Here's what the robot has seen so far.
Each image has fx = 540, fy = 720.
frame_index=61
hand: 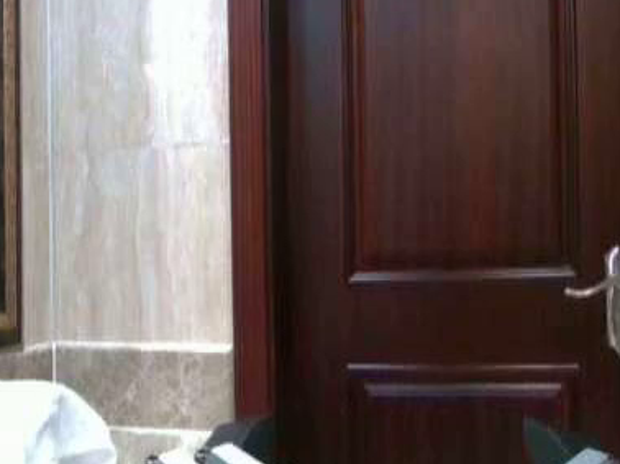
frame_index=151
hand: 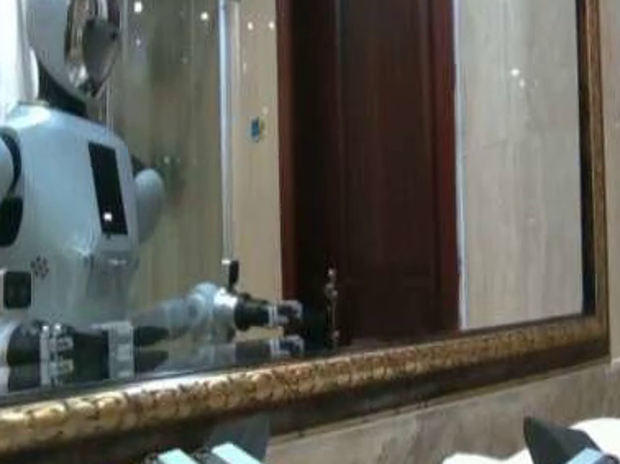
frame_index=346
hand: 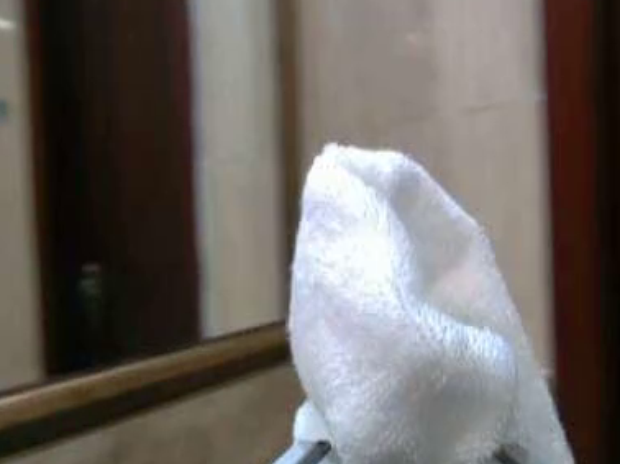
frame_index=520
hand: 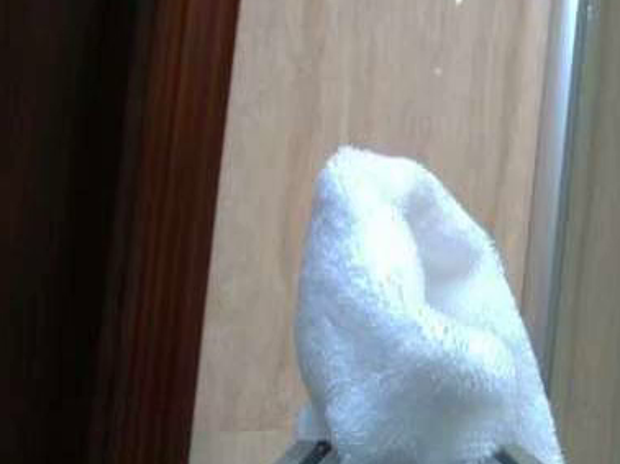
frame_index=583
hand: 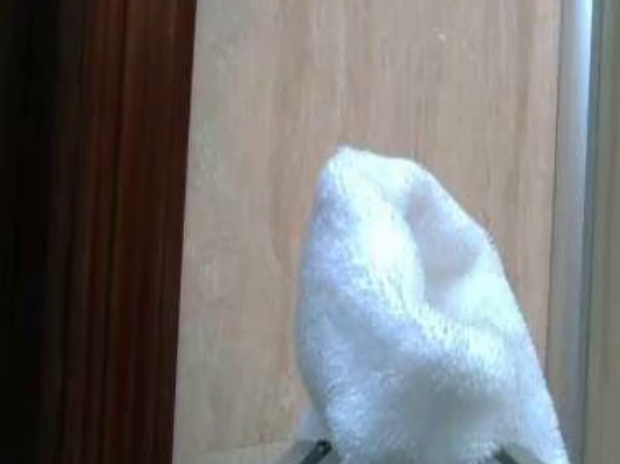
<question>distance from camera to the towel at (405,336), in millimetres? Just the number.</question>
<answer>147</answer>
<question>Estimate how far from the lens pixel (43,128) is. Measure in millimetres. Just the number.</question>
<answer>383</answer>
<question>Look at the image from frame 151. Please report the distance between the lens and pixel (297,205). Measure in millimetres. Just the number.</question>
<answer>1642</answer>
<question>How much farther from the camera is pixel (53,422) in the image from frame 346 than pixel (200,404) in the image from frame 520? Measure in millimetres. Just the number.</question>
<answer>102</answer>
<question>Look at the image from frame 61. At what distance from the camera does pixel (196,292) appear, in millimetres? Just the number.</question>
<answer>1015</answer>
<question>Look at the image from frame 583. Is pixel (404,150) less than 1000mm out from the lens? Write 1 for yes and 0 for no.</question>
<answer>1</answer>
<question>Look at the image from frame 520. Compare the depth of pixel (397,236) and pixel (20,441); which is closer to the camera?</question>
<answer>pixel (397,236)</answer>
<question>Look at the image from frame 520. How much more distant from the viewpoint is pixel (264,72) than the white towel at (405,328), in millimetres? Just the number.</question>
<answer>357</answer>
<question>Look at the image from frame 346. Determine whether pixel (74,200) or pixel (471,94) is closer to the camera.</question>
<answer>pixel (471,94)</answer>
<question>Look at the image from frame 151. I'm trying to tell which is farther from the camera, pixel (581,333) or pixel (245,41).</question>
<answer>pixel (245,41)</answer>
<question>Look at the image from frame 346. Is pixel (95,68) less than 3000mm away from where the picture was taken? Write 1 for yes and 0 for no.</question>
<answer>1</answer>
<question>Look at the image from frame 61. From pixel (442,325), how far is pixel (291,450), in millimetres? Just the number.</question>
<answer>347</answer>
